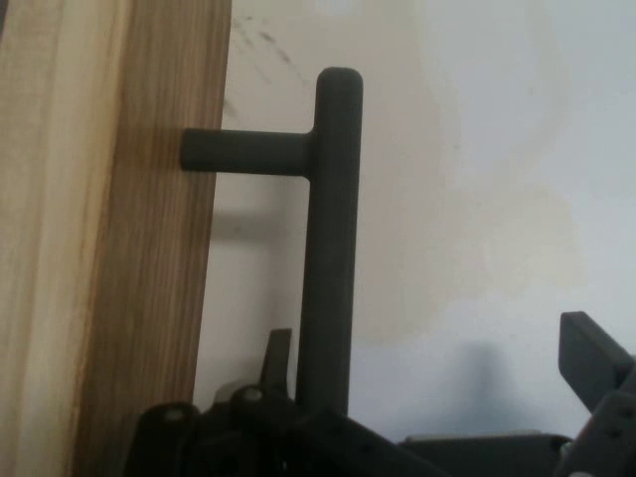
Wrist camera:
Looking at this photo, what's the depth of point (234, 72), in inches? Point (234, 72) sits about 10.6 in away.
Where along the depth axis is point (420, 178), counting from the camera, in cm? Approximately 25.6 cm.
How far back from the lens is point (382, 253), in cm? Roughly 24.9 cm from the viewpoint.
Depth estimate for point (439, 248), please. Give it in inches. Its depth is about 9.8 in.
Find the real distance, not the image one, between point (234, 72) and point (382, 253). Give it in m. They're about 0.105 m apart.
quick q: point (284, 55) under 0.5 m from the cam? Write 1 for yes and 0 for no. 1
